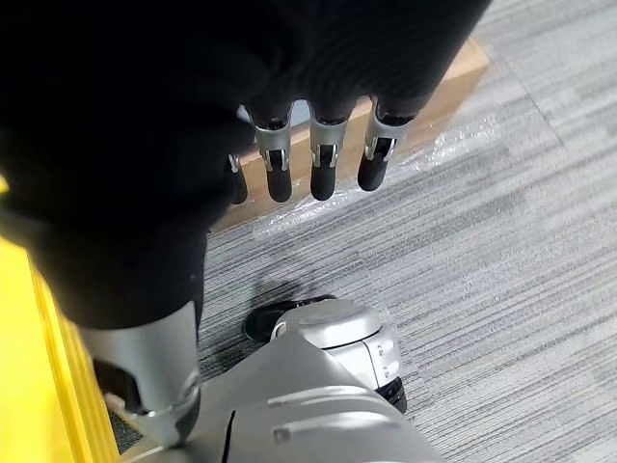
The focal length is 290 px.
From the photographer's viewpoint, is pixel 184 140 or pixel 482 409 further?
pixel 482 409

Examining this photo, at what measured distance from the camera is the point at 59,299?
0.207 feet

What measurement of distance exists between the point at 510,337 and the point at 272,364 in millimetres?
531

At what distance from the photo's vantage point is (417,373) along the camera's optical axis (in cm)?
50.7

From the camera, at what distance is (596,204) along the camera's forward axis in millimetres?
538

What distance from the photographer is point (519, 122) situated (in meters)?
0.576

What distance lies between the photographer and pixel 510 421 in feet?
1.620

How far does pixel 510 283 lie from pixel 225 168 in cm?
61.6

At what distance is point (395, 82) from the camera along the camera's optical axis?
74 mm

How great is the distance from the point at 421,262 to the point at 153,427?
0.526m

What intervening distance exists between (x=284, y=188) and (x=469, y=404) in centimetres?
53.7

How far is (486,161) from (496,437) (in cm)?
49.7

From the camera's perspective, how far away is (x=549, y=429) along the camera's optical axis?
48.9 cm

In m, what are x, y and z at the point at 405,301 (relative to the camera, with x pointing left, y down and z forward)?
(-0.191, 0.105, 0.525)

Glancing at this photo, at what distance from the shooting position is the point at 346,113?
0.312 ft

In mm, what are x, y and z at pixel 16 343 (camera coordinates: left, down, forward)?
(330, 117, 335)

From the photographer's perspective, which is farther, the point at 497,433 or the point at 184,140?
the point at 497,433

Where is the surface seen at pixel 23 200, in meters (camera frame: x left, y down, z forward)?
(0.048, -0.008, 0.050)

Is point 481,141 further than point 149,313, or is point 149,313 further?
point 481,141

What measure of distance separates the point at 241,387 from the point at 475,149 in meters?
0.627

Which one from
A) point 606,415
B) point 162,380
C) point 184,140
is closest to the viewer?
point 184,140

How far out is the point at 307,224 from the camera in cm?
56.1

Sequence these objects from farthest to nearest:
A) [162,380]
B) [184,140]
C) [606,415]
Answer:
1. [606,415]
2. [162,380]
3. [184,140]
